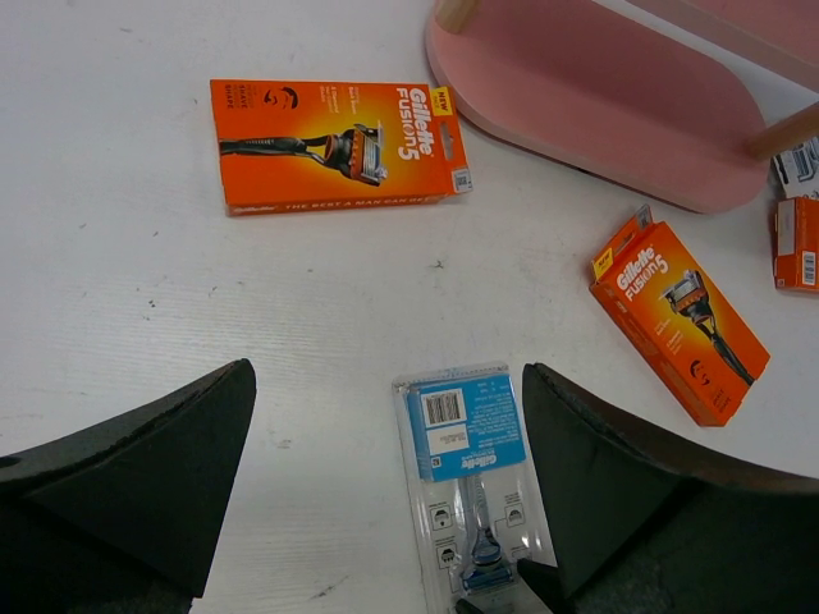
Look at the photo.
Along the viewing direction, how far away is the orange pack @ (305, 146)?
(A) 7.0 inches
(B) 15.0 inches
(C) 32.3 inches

(B)

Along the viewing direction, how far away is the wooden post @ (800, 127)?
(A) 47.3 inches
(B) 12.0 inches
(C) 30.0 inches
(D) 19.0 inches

(D)

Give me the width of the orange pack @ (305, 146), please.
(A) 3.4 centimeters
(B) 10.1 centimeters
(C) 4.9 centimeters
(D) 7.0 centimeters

(B)

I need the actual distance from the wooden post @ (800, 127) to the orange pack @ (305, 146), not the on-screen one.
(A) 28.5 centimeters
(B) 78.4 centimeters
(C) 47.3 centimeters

(C)

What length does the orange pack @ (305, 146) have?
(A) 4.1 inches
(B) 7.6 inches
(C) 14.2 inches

(B)

